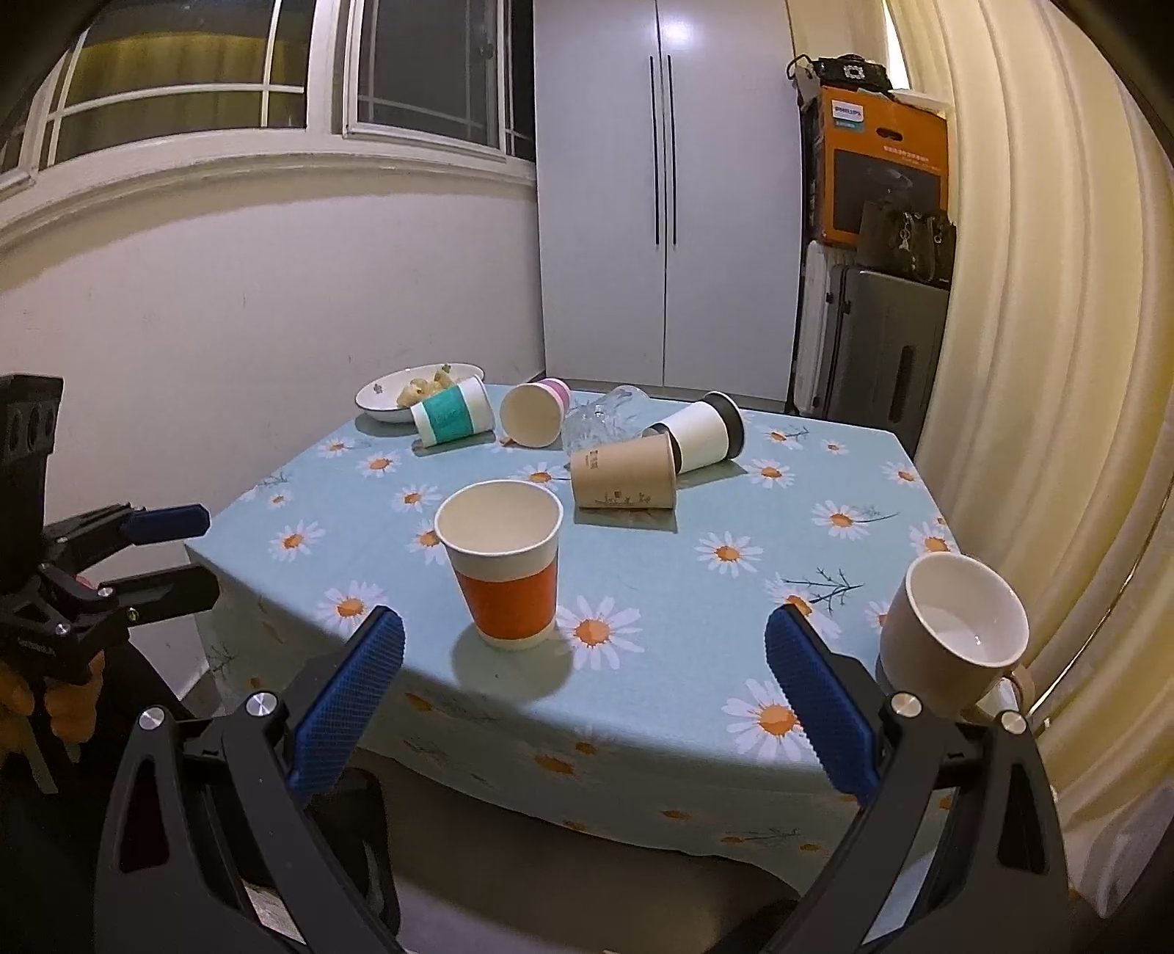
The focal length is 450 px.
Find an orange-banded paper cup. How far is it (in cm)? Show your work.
Pixel: (495, 528)
Opposite edges: (489, 642), (502, 480)
Span in pixels = √((502 - 489)² + (642 - 480)²) = 163 px
True span ≈ 10.4 cm
Distance from the camera = focal length · true span / span in pixels = 450 · 10.4 / 163 = 28.7 cm
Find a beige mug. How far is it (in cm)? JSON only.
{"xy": [955, 621], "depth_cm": 22.8}
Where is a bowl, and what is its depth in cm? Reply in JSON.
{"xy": [376, 392], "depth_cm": 67.6}
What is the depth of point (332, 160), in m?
0.657
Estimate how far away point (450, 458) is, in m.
0.513
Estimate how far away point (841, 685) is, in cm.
7.1
